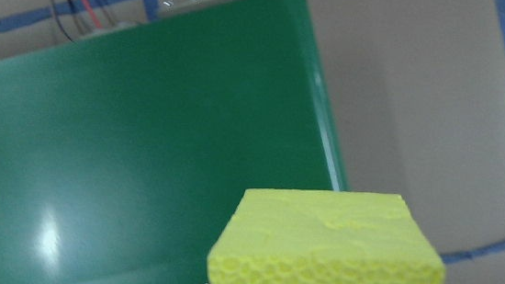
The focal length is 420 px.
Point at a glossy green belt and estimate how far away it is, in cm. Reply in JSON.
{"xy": [146, 174], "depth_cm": 23.6}
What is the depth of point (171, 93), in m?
0.23
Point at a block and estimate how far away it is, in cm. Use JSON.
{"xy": [326, 270], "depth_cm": 11.3}
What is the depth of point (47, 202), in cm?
23.6
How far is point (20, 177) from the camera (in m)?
0.23
